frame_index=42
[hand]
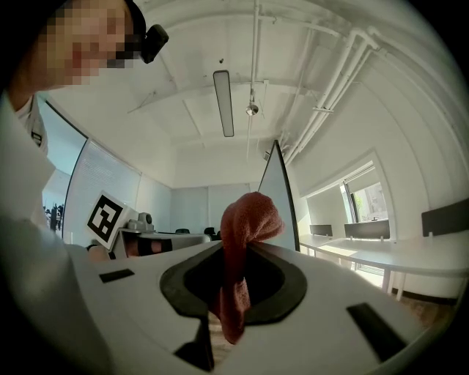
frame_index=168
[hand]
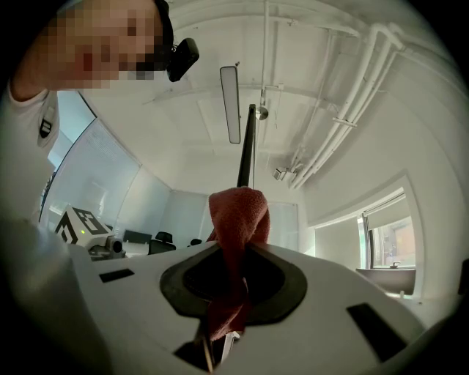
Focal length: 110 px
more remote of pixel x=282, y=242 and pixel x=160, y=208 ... Pixel x=160, y=208
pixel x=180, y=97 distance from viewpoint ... 6.0ft
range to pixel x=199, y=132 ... 9.2ft
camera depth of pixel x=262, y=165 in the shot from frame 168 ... 10.8ft
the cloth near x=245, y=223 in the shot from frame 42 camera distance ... 0.3ft
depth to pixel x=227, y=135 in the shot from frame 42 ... 6.7ft
